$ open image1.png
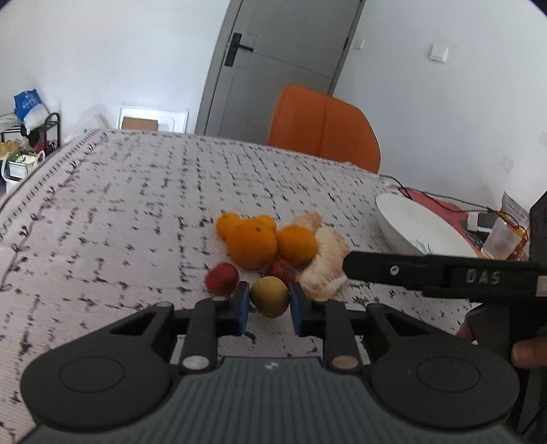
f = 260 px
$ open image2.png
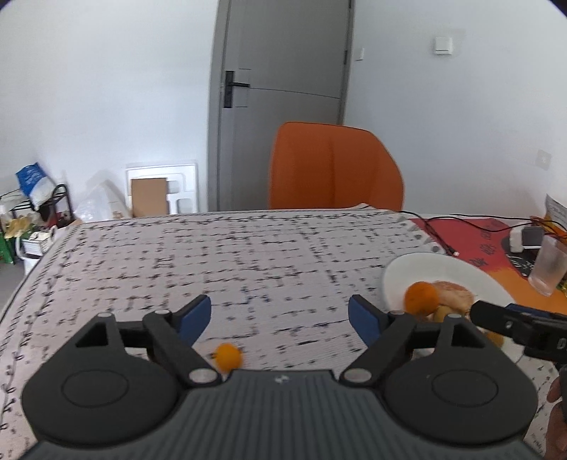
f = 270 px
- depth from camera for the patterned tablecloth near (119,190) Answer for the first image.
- Roughly 240 millimetres.
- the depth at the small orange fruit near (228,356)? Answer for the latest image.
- Roughly 196 millimetres.
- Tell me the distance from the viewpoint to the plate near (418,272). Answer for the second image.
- Roughly 311 millimetres.
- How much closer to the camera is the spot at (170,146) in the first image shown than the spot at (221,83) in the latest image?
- 950 millimetres.
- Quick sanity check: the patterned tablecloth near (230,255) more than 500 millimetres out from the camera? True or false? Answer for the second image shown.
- False.
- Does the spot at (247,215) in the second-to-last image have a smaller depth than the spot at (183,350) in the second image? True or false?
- False.
